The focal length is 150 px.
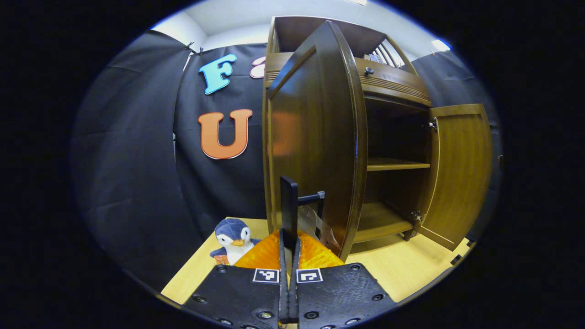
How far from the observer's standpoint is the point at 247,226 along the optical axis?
0.35m

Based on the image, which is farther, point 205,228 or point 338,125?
point 205,228

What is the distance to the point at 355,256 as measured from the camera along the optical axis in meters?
0.38

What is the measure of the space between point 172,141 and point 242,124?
0.41 m

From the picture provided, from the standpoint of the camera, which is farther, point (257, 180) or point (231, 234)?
point (257, 180)

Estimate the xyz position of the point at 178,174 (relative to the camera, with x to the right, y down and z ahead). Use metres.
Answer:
(-0.628, 0.047, 0.646)

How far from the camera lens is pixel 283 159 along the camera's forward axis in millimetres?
255

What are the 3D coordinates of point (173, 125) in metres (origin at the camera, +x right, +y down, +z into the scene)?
(-0.675, -0.276, 0.611)

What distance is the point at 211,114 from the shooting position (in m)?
0.66

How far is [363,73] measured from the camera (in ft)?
0.91

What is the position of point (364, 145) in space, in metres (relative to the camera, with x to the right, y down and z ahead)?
(0.059, -0.020, 0.105)

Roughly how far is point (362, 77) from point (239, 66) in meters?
0.75

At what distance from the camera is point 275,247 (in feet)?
0.33

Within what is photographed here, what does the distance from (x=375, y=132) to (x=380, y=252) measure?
60.1 centimetres

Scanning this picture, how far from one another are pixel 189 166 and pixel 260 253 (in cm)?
80.0

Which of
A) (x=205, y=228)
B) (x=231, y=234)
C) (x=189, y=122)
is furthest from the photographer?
(x=205, y=228)

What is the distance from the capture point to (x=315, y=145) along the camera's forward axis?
0.525ft

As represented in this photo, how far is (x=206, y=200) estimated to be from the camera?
715 millimetres

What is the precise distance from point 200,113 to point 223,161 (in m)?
0.35

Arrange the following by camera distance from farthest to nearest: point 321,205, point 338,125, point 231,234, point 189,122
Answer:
point 189,122 > point 231,234 > point 321,205 > point 338,125

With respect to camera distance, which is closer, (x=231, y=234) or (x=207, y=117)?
(x=231, y=234)

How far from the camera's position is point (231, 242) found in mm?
295

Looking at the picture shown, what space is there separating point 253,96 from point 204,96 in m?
0.30
